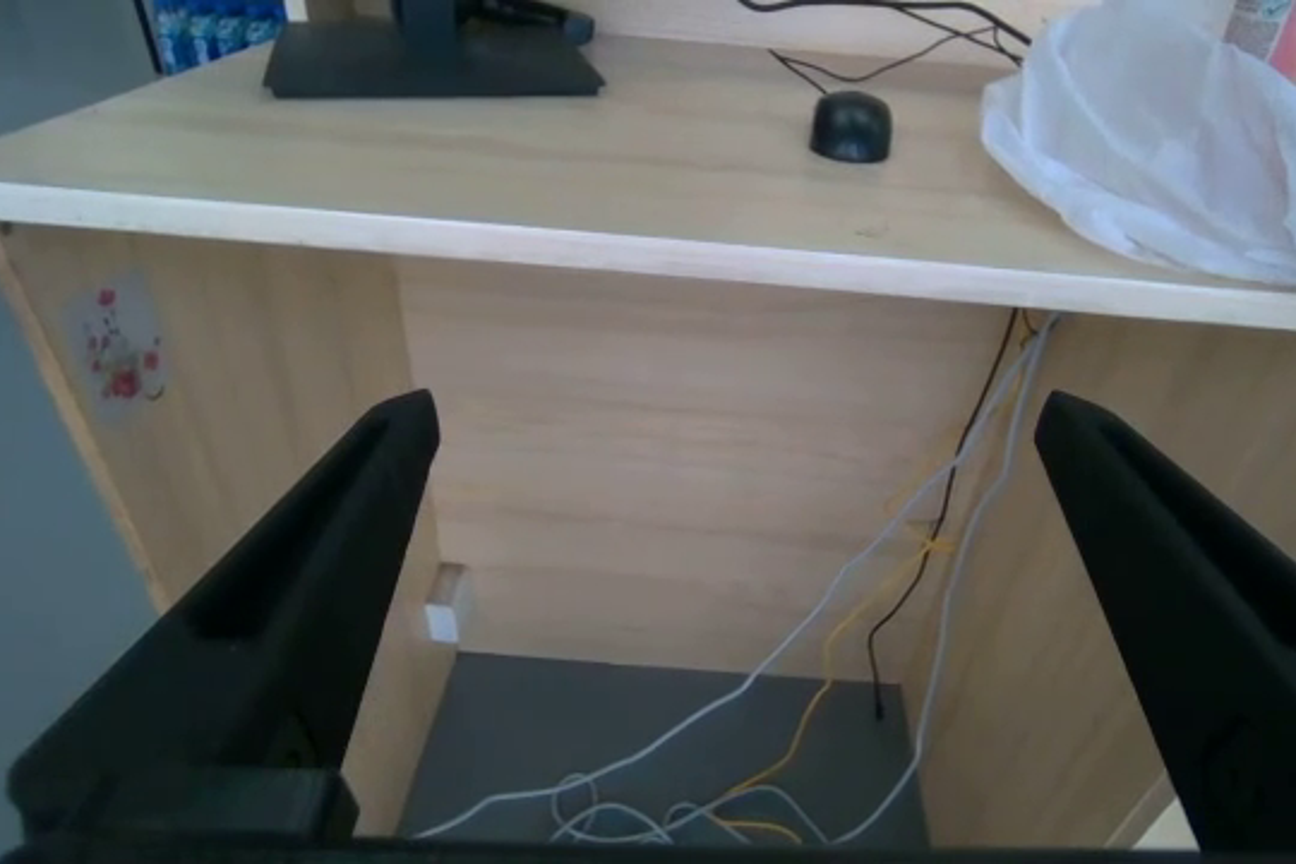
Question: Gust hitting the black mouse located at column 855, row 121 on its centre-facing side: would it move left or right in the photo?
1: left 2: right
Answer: 2

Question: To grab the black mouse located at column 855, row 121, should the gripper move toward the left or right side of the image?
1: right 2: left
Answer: 1

